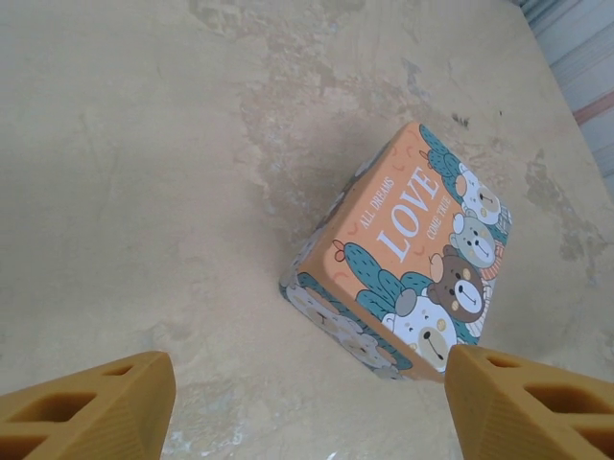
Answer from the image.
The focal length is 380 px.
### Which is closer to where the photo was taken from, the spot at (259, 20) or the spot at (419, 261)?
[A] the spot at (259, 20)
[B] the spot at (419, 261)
B

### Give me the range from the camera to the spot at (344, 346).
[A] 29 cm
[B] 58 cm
A

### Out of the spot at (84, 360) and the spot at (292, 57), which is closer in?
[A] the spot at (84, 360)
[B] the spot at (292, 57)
A

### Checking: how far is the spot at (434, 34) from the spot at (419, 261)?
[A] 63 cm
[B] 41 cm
B

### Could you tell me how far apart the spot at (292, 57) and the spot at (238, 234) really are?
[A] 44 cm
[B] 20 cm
B

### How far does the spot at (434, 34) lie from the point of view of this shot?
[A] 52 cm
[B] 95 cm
A

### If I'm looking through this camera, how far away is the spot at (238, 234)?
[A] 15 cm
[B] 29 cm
B

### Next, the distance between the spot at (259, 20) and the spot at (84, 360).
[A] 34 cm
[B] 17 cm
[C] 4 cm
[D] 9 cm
A

